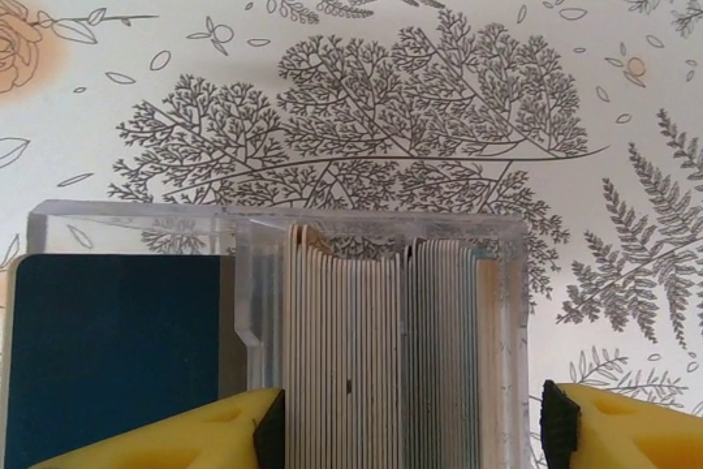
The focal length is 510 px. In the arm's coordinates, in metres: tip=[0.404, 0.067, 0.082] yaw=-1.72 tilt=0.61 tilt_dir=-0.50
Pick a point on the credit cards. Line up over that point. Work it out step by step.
Credit cards: at (370, 373)
Where the gripper would land: (416, 407)
Offset right in the image: about -0.009 m
Offset up in the image: about 0.007 m
Image right, in the arm's axes = (cos(yaw), sin(yaw)) = (cos(-1.72), sin(-1.72)) = (-0.149, -0.989)
Image up, in the arm's axes = (-sin(yaw), cos(yaw)) = (0.989, -0.149)
Move = offset right * image right + offset up * image up = -0.009 * (-0.149, -0.989) + 0.007 * (0.989, -0.149) = (0.008, 0.008) m
Target = tip + move = (0.404, 0.067) + (0.008, 0.008) = (0.412, 0.075) m
Length of the move = sqrt(0.008^2 + 0.008^2) = 0.011 m
Lined up to begin with (within 0.02 m)? 0.011 < 0.02, so yes
